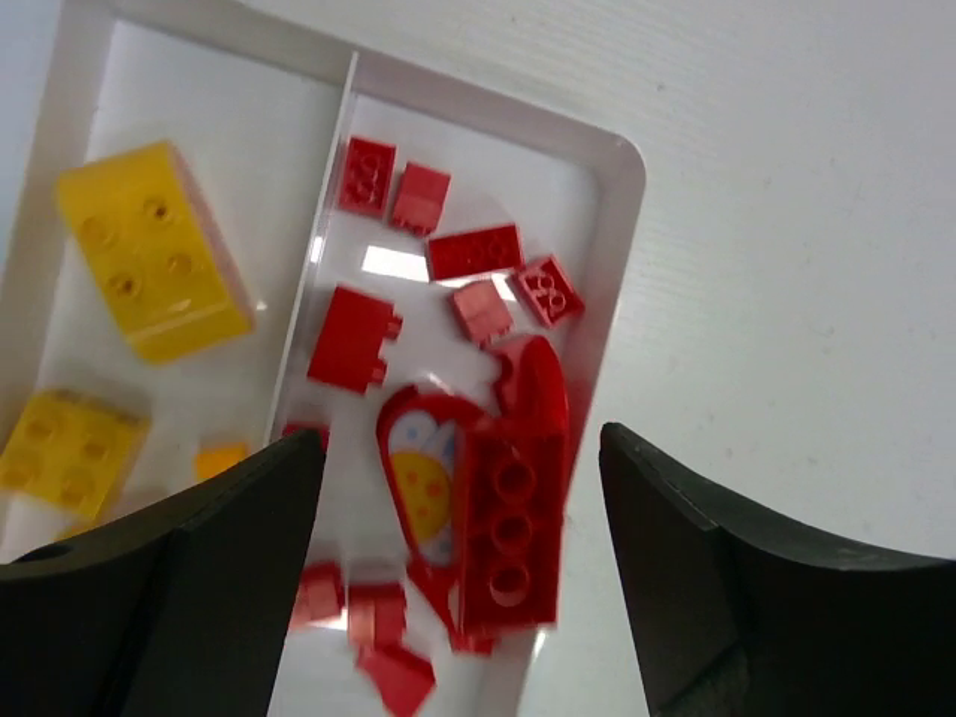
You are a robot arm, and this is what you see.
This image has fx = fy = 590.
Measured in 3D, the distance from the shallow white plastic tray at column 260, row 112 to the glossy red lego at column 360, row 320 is 83 millimeters.
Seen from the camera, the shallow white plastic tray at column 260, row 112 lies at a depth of 201 millimeters.
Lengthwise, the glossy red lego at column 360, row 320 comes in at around 30 millimeters.
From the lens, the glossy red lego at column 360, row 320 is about 185 millimeters away.
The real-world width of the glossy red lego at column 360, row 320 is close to 18 millimeters.
